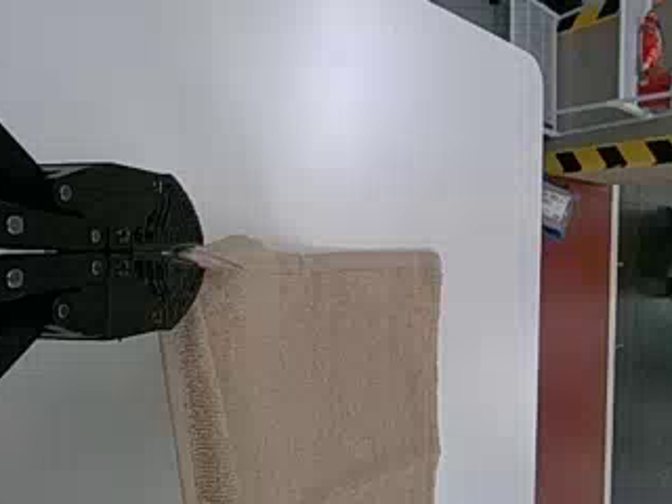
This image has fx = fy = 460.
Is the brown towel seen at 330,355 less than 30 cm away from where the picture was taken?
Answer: no
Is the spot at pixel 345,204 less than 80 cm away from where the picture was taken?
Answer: yes
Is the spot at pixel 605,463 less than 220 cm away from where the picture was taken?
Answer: no
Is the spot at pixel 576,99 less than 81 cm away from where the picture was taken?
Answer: no
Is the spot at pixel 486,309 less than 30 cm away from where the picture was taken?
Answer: no
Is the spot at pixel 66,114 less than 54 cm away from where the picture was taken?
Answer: yes
